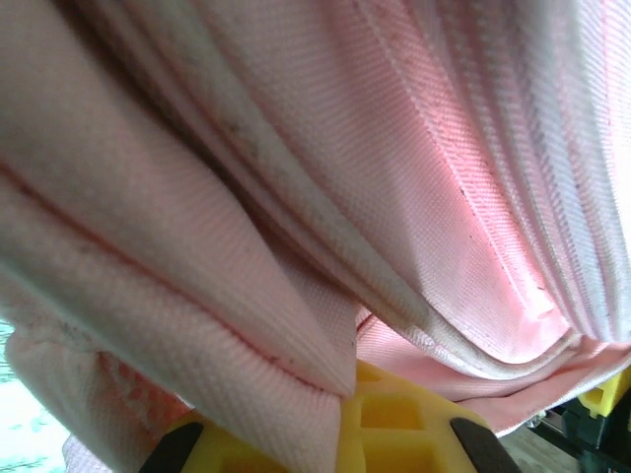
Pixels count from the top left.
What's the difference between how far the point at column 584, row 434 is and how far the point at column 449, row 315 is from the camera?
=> 11.9 centimetres
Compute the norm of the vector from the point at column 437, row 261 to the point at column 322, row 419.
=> 4.5 centimetres
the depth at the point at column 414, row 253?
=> 8.3 centimetres
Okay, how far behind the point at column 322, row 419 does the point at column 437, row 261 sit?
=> 2.8 centimetres
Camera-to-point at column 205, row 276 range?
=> 5.5 centimetres
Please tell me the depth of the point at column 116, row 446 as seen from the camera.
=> 7.8 centimetres
